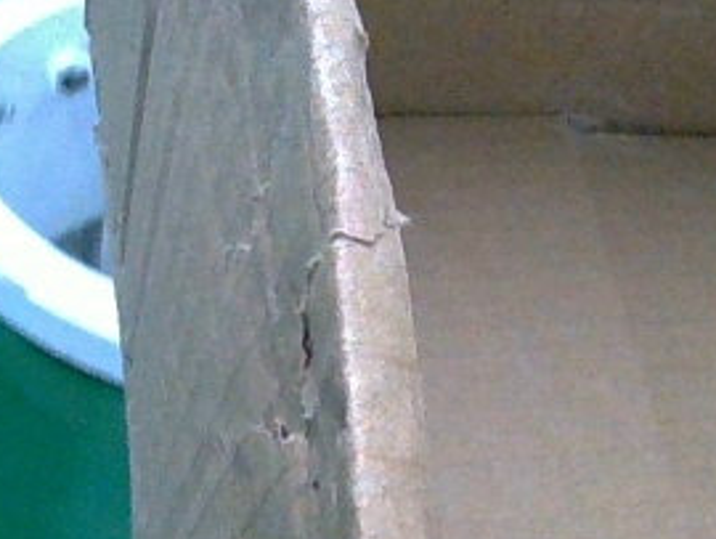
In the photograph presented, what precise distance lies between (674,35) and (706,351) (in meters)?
0.096

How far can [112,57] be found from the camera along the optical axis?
233mm

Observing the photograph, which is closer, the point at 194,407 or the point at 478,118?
the point at 194,407

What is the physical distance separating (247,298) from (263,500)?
0.021 metres

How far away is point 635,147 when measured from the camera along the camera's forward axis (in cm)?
37.7

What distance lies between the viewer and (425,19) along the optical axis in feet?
1.038

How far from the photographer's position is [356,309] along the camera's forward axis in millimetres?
83

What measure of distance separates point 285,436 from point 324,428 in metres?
0.014

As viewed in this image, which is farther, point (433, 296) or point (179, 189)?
point (433, 296)

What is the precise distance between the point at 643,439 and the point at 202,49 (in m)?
0.218

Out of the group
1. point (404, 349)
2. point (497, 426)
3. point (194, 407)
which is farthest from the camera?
point (497, 426)

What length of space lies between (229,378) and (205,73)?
0.038 metres

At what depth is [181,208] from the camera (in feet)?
0.503

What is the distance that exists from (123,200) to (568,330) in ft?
0.493

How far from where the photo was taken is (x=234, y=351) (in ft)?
0.388

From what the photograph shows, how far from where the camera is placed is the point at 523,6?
1.051 ft

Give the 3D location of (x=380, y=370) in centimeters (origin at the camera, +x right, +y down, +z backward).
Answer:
(0.2, 0.8, -8.2)

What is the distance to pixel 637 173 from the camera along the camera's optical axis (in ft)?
1.217

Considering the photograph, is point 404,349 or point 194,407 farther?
point 194,407

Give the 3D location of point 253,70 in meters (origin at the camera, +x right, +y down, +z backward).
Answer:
(-0.011, -0.020, -0.112)

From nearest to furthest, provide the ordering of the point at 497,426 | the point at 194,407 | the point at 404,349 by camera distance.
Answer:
the point at 404,349, the point at 194,407, the point at 497,426

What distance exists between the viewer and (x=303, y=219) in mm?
92

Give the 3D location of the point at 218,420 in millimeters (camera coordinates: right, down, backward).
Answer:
(-17, 18, -127)
